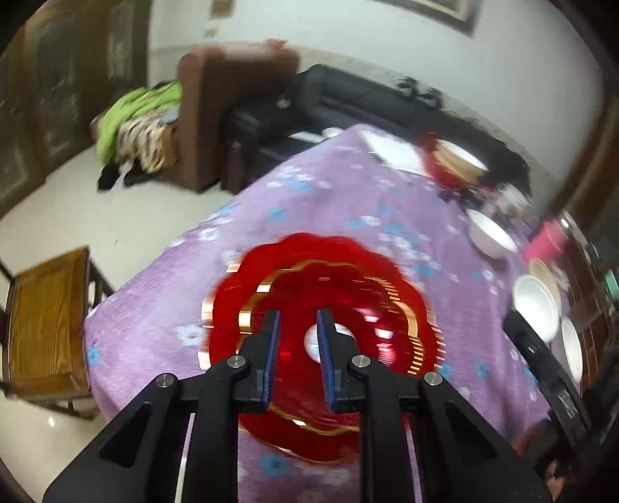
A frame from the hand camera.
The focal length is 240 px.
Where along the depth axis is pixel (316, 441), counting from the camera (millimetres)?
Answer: The camera is 98 mm from pixel (316, 441).
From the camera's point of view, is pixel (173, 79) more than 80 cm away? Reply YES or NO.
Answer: YES.
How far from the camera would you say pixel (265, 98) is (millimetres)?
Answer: Depth: 1324 mm.
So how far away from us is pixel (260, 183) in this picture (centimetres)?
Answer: Close to 33.2 cm.
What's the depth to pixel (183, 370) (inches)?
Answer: Somewhere near 6.0 in.
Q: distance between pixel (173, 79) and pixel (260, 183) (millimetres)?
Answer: I'd say 2513 mm.
